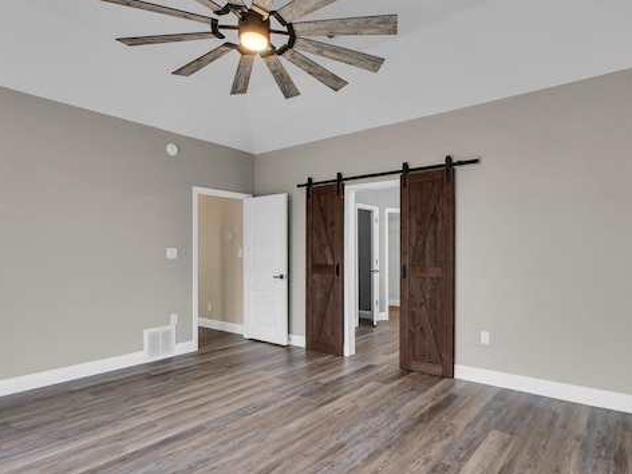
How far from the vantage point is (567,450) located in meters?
2.33

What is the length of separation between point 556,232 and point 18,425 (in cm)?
462

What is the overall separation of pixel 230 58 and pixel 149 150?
1.54 m

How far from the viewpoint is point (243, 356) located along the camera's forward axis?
4.89 m

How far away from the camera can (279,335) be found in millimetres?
5372

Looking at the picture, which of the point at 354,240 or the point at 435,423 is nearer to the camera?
the point at 435,423

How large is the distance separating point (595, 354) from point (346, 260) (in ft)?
9.15

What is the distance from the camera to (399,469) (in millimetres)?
2231

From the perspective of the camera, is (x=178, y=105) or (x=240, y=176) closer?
(x=178, y=105)

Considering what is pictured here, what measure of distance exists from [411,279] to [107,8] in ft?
11.9

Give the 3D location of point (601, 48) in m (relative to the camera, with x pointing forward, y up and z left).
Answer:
(2.89, 1.49, -2.26)

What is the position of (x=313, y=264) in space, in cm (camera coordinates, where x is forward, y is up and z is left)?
(516, -37, 0)

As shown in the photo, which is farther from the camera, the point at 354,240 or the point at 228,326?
the point at 228,326

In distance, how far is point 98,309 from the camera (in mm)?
4410

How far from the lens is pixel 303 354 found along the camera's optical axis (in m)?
4.94

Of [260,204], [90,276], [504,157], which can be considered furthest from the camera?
[260,204]

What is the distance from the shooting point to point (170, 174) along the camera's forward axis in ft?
16.6

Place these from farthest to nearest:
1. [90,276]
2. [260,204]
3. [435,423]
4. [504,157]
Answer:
[260,204], [90,276], [504,157], [435,423]

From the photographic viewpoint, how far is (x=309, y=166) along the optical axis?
529cm

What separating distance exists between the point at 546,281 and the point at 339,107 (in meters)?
2.92

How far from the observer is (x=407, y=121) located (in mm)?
4293

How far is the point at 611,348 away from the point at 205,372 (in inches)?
154

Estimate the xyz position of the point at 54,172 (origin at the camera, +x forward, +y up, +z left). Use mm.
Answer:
(4182, 633, 2567)
